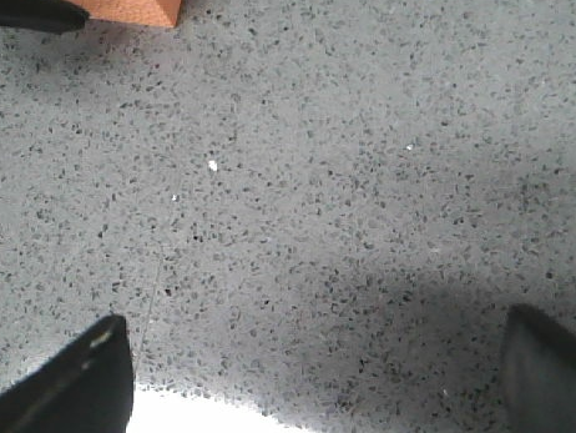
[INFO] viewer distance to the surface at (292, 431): 9.4 in.
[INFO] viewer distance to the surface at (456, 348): 9.3 in.
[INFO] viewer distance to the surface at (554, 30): 9.9 in.
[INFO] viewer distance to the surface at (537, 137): 9.7 in.
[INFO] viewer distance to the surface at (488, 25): 10.1 in.
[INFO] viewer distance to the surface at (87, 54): 11.0 in.
